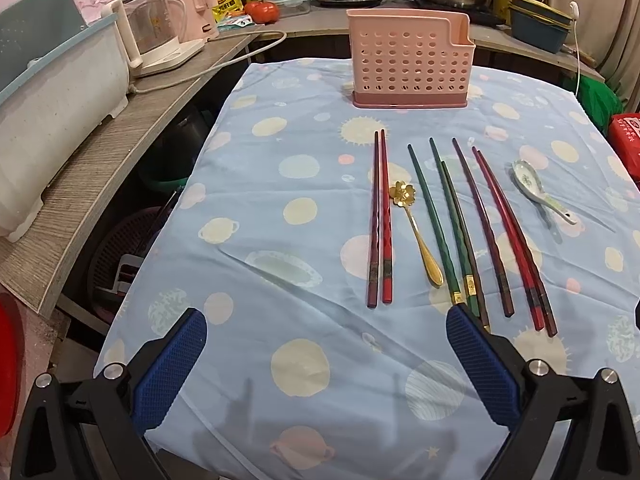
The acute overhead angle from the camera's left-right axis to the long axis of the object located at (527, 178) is 80 deg.
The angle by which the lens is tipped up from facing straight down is 36 deg.
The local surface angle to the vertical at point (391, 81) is 1 deg.
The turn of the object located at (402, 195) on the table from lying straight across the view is 78 deg.
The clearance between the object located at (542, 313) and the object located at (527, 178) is 4.4 cm.
